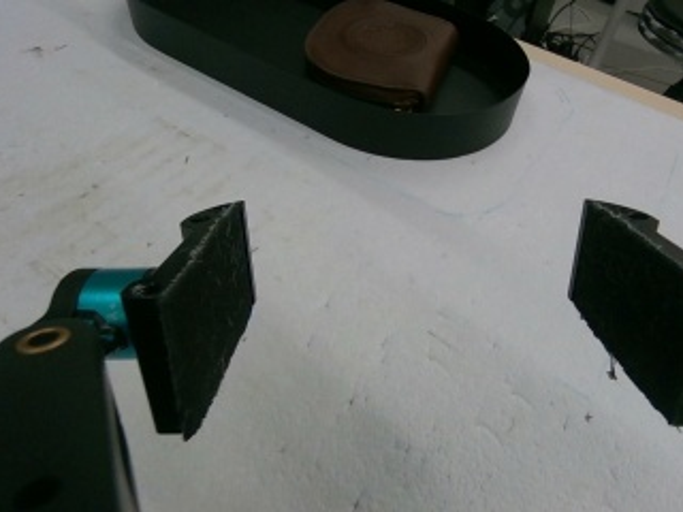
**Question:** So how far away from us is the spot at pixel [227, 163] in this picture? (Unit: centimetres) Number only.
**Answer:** 24.5

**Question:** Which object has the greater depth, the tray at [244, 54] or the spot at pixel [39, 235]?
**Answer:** tray at [244, 54]

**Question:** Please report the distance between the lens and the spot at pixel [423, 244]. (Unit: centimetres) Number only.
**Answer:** 21.5

